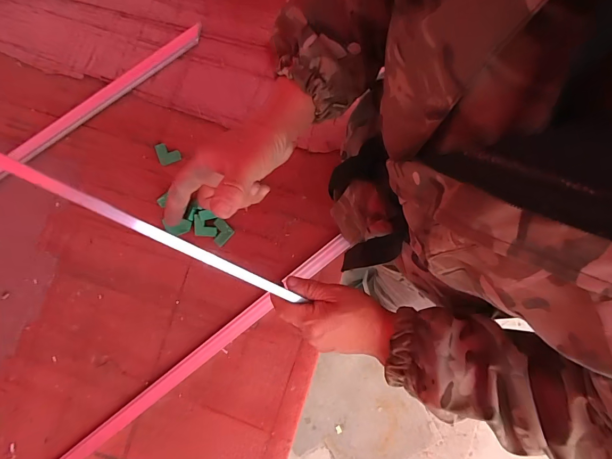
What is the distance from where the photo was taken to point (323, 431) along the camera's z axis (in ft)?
4.335

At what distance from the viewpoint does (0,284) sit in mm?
659

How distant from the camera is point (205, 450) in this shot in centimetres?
61.6

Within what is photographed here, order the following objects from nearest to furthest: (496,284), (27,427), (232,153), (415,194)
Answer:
1. (496,284)
2. (415,194)
3. (232,153)
4. (27,427)

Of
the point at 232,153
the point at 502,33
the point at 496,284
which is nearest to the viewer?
the point at 502,33

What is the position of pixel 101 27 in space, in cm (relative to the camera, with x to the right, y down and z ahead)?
(-41.4, -40.9, 70.3)

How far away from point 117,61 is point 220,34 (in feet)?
0.687

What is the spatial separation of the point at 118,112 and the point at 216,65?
0.697ft

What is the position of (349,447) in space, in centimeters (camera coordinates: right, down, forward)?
(16.4, 82.0, 131.1)

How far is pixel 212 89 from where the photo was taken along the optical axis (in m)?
0.684

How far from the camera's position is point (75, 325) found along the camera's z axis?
2.119 feet

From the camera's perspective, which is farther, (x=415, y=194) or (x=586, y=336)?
(x=415, y=194)

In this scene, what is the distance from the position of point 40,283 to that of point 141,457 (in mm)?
372

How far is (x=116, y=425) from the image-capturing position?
620 millimetres

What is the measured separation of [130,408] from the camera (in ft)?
2.036

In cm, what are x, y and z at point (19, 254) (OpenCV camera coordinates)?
(-54.6, 4.7, 66.4)

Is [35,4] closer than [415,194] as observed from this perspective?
No

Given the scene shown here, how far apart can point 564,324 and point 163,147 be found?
2.179 feet

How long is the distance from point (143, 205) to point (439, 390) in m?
0.582

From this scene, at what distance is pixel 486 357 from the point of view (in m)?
0.307

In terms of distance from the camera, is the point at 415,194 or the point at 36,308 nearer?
the point at 415,194

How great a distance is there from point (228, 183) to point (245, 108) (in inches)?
16.69

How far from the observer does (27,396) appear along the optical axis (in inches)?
25.10
